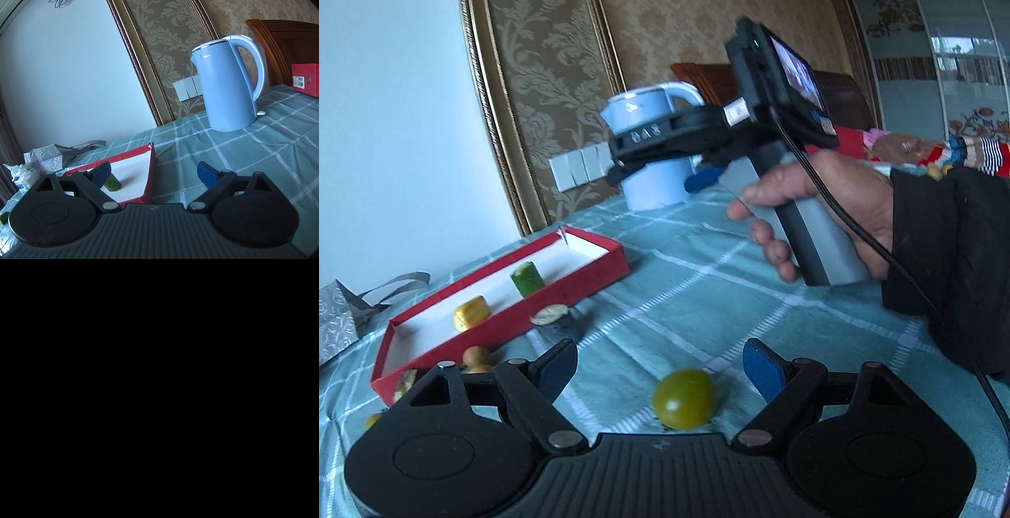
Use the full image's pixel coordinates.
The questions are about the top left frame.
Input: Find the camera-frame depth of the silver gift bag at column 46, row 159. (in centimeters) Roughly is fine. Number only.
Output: 54
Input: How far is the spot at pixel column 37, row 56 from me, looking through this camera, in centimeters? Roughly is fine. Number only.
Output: 69
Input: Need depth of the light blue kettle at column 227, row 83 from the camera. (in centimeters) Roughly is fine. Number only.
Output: 31
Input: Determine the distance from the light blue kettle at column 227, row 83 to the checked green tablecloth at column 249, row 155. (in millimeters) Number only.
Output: 177
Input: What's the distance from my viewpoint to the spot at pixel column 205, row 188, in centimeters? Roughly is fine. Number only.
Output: 21
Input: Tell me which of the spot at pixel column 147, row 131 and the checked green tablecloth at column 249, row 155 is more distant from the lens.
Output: spot at pixel column 147, row 131
